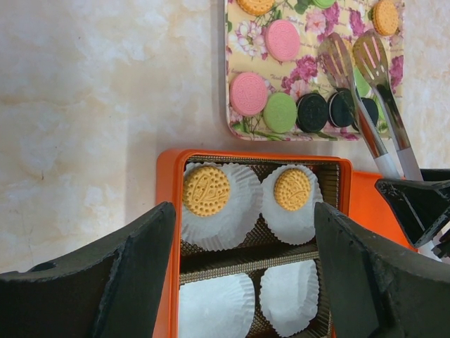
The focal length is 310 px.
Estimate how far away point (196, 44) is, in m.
0.293
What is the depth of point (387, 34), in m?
0.426
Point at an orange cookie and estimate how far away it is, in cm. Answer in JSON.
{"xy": [206, 190], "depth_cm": 29.1}
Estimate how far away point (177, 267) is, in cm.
23.6
